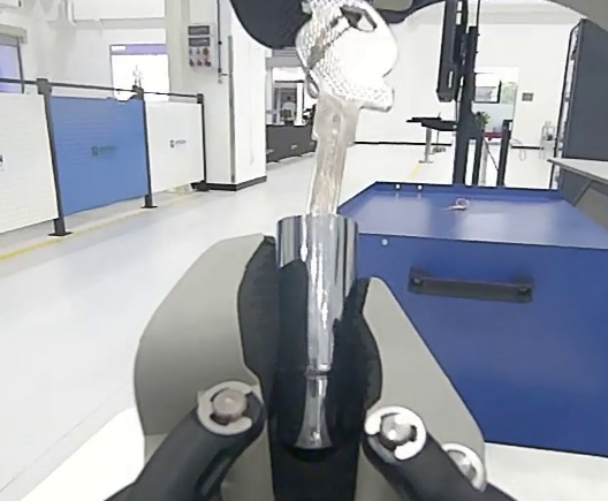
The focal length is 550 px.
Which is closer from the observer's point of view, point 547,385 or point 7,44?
point 547,385

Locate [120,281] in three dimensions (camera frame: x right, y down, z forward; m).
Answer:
(-1.056, 0.180, 3.178)

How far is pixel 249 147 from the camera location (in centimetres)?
683.0

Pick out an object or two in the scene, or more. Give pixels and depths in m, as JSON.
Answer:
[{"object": "lock", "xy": [313, 342], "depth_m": 0.116}]

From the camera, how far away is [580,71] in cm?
356.1

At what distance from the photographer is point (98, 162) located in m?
4.83

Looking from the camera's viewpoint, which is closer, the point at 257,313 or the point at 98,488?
the point at 257,313

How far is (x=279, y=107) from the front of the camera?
25.418ft

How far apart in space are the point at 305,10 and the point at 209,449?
10.6 cm

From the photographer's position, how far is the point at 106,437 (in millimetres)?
607

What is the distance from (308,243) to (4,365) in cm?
234.8

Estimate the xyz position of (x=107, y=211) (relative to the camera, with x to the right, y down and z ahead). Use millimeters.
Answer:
(-1861, -368, 5282)

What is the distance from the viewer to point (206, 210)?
5.49 metres

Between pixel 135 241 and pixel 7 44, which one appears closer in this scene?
pixel 135 241

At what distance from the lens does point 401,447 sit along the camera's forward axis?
0.08 metres

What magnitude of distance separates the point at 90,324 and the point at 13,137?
6.722 feet

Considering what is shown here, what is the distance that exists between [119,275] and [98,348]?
3.582ft

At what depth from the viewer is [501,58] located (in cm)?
630.1
